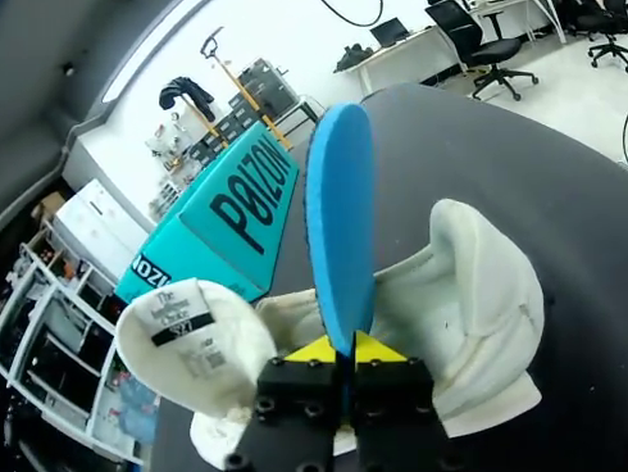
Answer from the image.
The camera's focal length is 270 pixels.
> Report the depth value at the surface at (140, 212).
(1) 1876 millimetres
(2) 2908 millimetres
2
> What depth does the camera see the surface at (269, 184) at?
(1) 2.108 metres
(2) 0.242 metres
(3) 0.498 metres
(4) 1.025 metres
3
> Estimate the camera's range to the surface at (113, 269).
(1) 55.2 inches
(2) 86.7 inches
2
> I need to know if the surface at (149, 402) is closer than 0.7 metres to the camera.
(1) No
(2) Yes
1
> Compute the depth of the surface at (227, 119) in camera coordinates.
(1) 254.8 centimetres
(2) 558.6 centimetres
1
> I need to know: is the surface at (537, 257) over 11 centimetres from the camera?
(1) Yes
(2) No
1
